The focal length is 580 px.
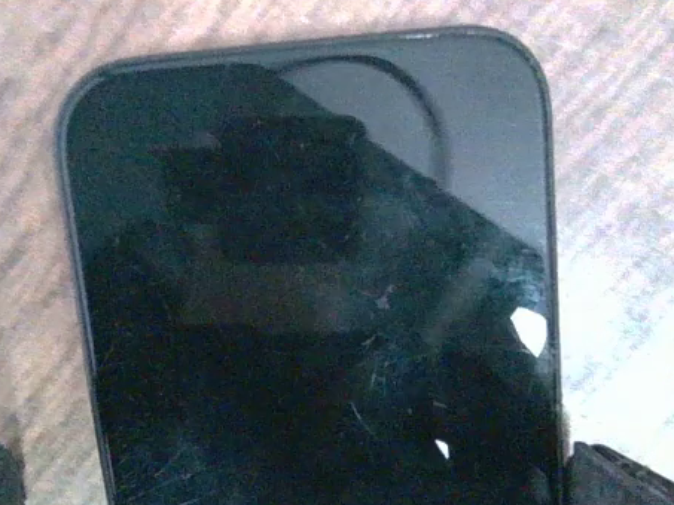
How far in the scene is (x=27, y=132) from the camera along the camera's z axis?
85 mm

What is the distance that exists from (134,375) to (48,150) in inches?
1.47

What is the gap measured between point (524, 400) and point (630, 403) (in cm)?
2.1

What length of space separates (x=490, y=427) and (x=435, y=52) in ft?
0.191

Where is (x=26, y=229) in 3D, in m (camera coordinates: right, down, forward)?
(-0.049, -0.004, 0.087)

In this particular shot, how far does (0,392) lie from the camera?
0.089 m

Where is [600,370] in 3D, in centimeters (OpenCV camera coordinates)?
(4.3, 2.0, 10.0)

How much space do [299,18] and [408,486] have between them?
75 millimetres

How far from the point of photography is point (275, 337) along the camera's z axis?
8.9 cm

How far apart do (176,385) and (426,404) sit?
39mm

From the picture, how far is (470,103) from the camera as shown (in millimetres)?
89

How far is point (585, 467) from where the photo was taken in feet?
0.299

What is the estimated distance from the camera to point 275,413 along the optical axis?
0.296 ft

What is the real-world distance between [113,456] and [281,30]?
0.072 m

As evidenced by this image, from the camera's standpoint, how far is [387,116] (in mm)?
87

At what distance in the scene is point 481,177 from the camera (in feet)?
0.295

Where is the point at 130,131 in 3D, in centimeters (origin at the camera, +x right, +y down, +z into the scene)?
(-3.1, -1.8, 8.4)

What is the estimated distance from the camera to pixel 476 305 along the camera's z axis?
0.092 meters
